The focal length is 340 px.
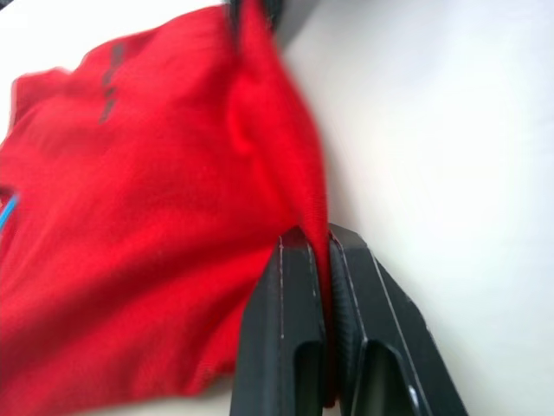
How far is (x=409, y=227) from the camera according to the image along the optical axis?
0.316ft

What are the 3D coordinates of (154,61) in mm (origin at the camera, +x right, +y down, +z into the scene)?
(-58, -69, 160)

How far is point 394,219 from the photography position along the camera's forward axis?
9.9 cm

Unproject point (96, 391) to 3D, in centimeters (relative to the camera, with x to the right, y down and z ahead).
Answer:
(-5.1, 5.2, 9.5)

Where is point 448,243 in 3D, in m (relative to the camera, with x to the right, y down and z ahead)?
(0.046, 0.010, 0.090)

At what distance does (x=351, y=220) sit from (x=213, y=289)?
0.147 ft

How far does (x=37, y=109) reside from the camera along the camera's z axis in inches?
7.26

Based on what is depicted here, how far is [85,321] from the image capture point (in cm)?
10.4

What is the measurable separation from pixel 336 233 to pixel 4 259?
0.14 m

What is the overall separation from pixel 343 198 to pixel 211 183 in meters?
0.04

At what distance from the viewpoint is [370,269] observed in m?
0.07

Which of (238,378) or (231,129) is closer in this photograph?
(238,378)

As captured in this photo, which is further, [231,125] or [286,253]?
[231,125]

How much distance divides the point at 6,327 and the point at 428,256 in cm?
12.8

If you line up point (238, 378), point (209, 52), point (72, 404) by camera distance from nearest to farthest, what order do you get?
point (238, 378), point (72, 404), point (209, 52)

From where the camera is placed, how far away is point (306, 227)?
0.281ft

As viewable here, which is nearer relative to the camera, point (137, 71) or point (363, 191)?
point (363, 191)

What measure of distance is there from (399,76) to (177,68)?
0.298 ft

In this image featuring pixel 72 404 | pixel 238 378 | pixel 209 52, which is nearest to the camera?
pixel 238 378

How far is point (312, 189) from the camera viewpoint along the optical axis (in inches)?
3.56

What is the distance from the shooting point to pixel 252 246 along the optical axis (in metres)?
0.10

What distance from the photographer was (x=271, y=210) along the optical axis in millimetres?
100

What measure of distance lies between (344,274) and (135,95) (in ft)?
0.41
